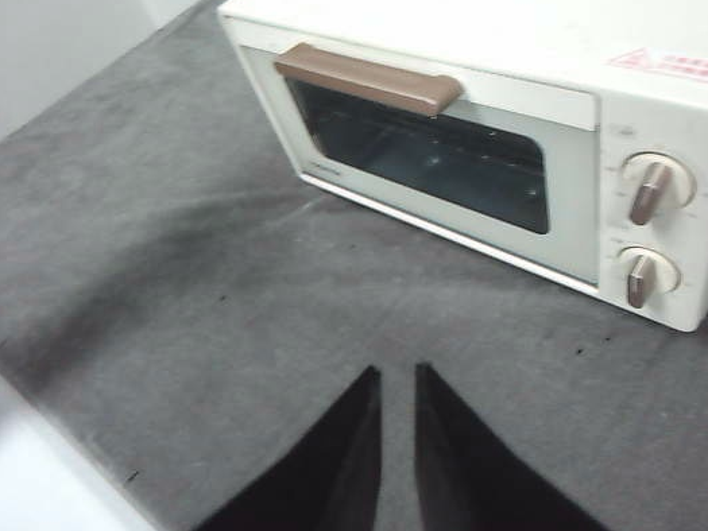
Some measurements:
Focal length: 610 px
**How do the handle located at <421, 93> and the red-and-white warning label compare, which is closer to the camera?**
The red-and-white warning label

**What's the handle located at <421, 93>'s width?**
2.3 cm

